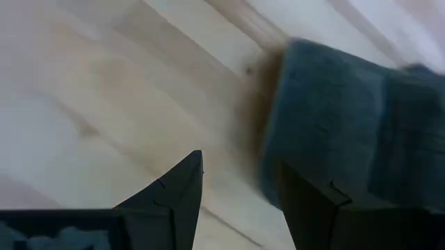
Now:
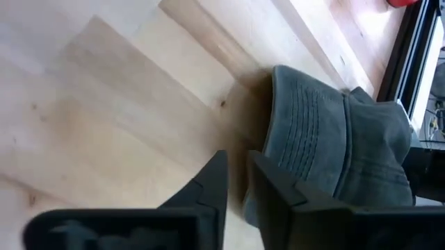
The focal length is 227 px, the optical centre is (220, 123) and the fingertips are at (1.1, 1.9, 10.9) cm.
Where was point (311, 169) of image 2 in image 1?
[333, 137]
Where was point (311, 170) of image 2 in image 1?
[332, 138]
